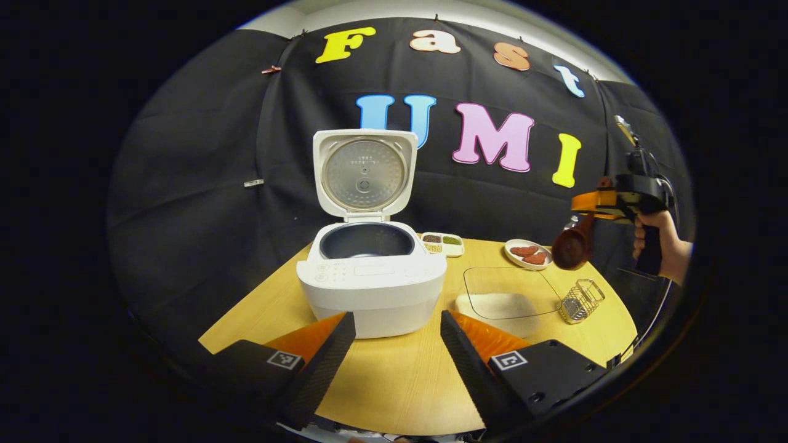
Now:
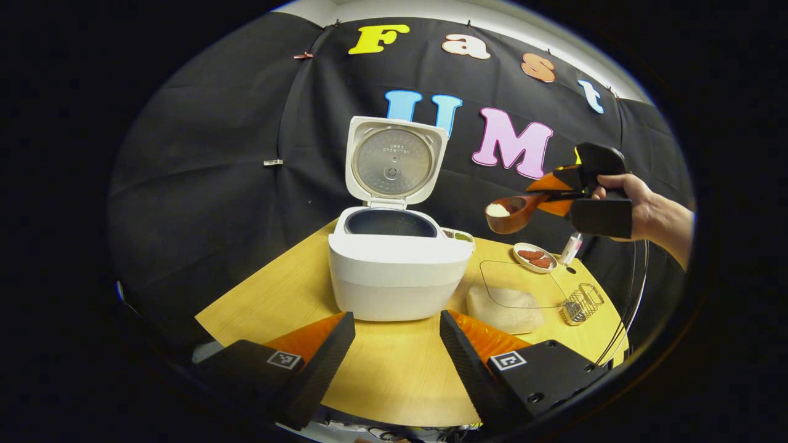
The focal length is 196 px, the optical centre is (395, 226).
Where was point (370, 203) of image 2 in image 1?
[347, 218]
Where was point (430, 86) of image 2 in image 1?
[401, 87]
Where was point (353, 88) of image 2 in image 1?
[324, 98]
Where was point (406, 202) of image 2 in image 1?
[383, 213]
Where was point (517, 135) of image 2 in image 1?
[497, 128]
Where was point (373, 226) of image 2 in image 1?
[350, 243]
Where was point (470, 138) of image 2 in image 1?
[448, 136]
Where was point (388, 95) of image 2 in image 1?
[359, 101]
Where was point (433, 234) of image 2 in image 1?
[410, 248]
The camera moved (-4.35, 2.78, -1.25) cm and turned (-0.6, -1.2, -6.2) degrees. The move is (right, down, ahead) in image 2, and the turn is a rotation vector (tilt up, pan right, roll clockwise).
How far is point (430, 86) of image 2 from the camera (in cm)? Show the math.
In image 1: (401, 87)
Lens distortion: too large to triangulate
Estimated depth ≈ 63.5 cm
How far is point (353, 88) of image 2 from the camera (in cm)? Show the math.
In image 1: (324, 98)
Lens distortion: too large to triangulate
Estimated depth ≈ 69.0 cm
